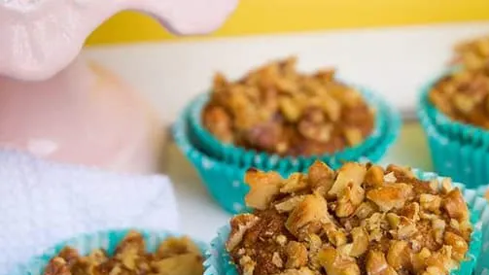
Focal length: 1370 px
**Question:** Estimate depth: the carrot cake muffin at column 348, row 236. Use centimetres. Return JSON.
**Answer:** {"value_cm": 34.7}

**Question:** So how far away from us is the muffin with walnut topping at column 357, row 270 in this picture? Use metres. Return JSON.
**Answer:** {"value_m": 0.339}

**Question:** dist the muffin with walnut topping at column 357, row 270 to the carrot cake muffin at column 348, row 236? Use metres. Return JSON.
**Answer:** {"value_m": 0.012}

